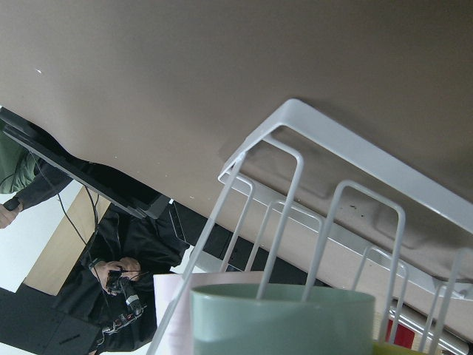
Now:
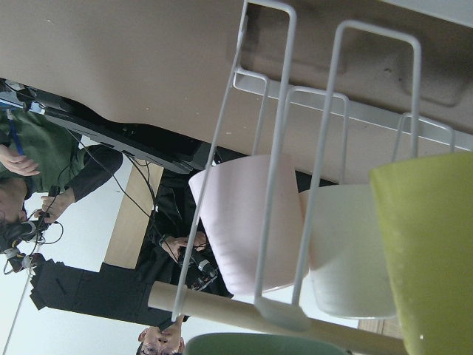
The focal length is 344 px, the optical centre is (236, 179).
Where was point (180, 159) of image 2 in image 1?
[136, 205]
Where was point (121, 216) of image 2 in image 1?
[56, 236]
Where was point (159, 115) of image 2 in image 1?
[126, 165]
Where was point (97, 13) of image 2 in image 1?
[91, 82]
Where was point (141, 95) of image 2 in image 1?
[113, 147]
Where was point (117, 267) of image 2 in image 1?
[37, 291]
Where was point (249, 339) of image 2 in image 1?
out of view
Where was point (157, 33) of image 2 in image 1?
[147, 114]
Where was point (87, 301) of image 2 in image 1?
out of view
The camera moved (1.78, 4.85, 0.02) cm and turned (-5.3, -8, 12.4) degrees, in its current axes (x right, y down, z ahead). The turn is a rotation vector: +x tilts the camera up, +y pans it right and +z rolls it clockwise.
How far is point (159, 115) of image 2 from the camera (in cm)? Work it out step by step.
Match in image 1: (126, 165)
Lens distortion: small
Without the rotation = (126, 165) rotated by (5.3, 8, -12.4) degrees = (172, 152)
Disparity in y = 152 - 115 = 37 px
Pixels from centre = 152 - 179 = -27 px
Depth = (focal length · move down - pixels from centre · move ahead) / disparity = (344 · 4.85 - (-27) · 0.02) / 37 = (1668.4 - (-0.54)) / 37 = 1668.94 / 37 = 45.1 cm
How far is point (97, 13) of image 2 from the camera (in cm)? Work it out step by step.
Match in image 1: (91, 82)
Lens distortion: small
Without the rotation = (91, 82) rotated by (5.3, 8, -12.4) degrees = (122, 81)
Disparity in y = 81 - 13 = 68 px
Pixels from centre = 81 - 179 = -98 px
Depth = (focal length · move down - pixels from centre · move ahead) / disparity = (344 · 4.85 - (-98) · 0.02) / 68 = (1668.4 - (-1.96)) / 68 = 1670.36 / 68 = 24.6 cm
